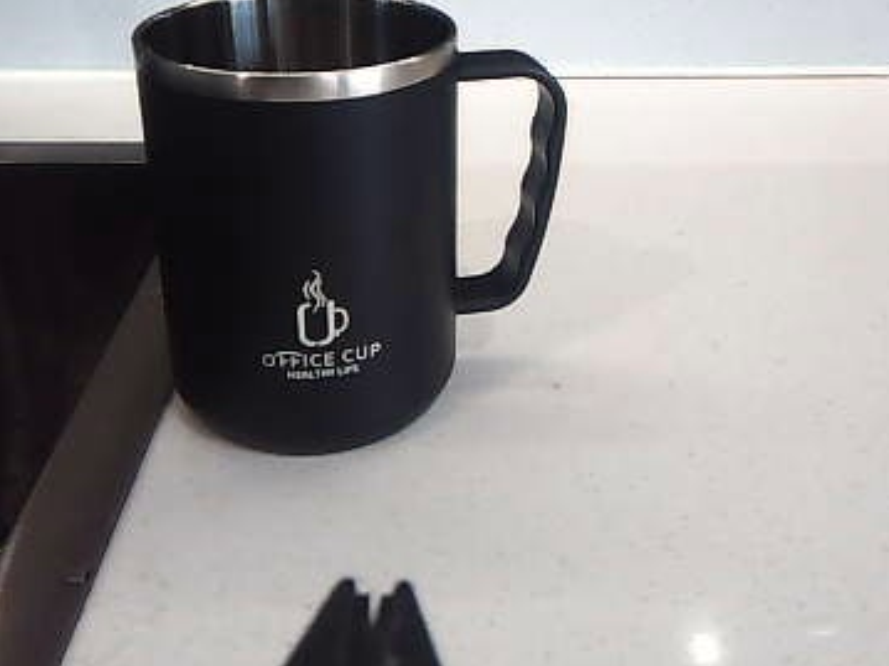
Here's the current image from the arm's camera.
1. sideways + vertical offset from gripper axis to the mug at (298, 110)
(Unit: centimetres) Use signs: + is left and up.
(3.5, -3.0)
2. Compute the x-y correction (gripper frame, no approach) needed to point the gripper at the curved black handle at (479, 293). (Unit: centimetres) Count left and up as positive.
(-0.3, -12.4)
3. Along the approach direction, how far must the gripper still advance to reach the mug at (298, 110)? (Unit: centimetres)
15.3
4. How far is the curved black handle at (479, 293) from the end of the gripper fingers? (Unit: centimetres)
24.8
